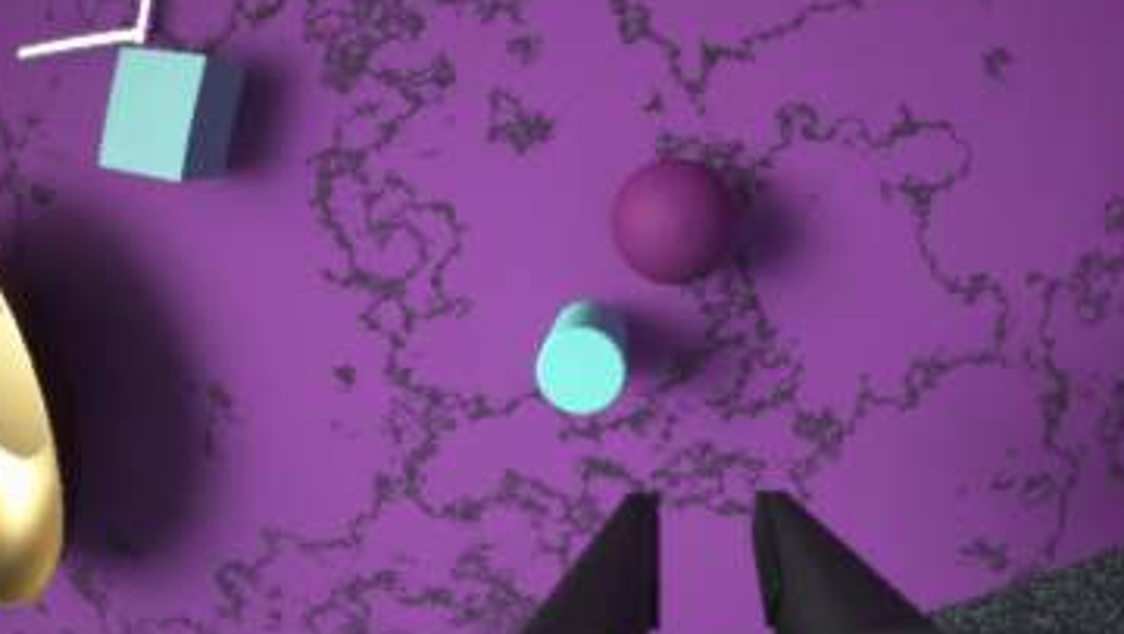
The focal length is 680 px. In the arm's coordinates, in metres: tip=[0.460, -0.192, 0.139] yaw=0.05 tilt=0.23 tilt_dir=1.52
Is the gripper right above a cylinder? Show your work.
Cylinder: at (585, 357)
Going straight down, the gripper lands at: (669, 344)
Gap right in the image: about -0.026 m
Gap up in the image: about 0.008 m
Image right, in the arm's axes = (cos(yaw), sin(yaw)) = (cos(0.05), sin(0.05)) = (0.999, 0.050)
Image up, in the arm's axes = (-sin(yaw), cos(yaw)) = (-0.050, 0.999)
Move = gap right * image right + gap up * image up = -0.026 * (0.999, 0.050) + 0.008 * (-0.050, 0.999) = (-0.026, 0.007) m
Target = tip + move = (0.460, -0.192) + (-0.026, 0.007) = (0.434, -0.185) m
Distance to move = sqrt((-0.026)^2 + 0.007^2) = 0.027 m
Lined up (within 0.02 m)? 0.027 >= 0.02, so no
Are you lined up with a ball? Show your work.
Ball: at (675, 220)
Going straight down, the gripper lands at: (669, 344)
Gap right in the image: about 0.000 m
Gap up in the image: about 0.046 m
Image right, in the arm's axes = (cos(yaw), sin(yaw)) = (cos(0.05), sin(0.05)) = (0.999, 0.050)
Image up, in the arm's axes = (-sin(yaw), cos(yaw)) = (-0.050, 0.999)
Move = gap right * image right + gap up * image up = 0.000 * (0.999, 0.050) + 0.046 * (-0.050, 0.999) = (-0.002, 0.046) m
Target = tip + move = (0.460, -0.192) + (-0.002, 0.046) = (0.458, -0.146) m
Distance to move = sqrt((-0.002)^2 + 0.046^2) = 0.046 m
Lined up (within 0.02 m)? 0.046 >= 0.02, so no
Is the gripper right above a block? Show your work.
Block: at (170, 113)
Going straight down, the gripper lands at: (669, 344)
Gap right in the image: about -0.169 m
Gap up in the image: about 0.095 m
Image right, in the arm's axes = (cos(yaw), sin(yaw)) = (cos(0.05), sin(0.05)) = (0.999, 0.050)
Image up, in the arm's axes = (-sin(yaw), cos(yaw)) = (-0.050, 0.999)
Move = gap right * image right + gap up * image up = -0.169 * (0.999, 0.050) + 0.095 * (-0.050, 0.999) = (-0.174, 0.086) m
Target = tip + move = (0.460, -0.192) + (-0.174, 0.086) = (0.286, -0.106) m
Distance to move = sqrt((-0.174)^2 + 0.086^2) = 0.194 m
Lined up (within 0.02 m)? 0.194 >= 0.02, so no
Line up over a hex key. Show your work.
Hex key: at (107, 35)
Going straight down, the gripper lands at: (669, 344)
Gap right in the image: about -0.220 m
Gap up in the image: about 0.138 m
Image right, in the arm's axes = (cos(yaw), sin(yaw)) = (cos(0.05), sin(0.05)) = (0.999, 0.050)
Image up, in the arm's axes = (-sin(yaw), cos(yaw)) = (-0.050, 0.999)
Move = gap right * image right + gap up * image up = -0.220 * (0.999, 0.050) + 0.138 * (-0.050, 0.999) = (-0.227, 0.127) m
Target = tip + move = (0.460, -0.192) + (-0.227, 0.127) = (0.233, -0.065) m
Distance to move = sqrt((-0.227)^2 + 0.127^2) = 0.260 m
Lined up already (within 0.02 m)? 0.260 >= 0.02, so no
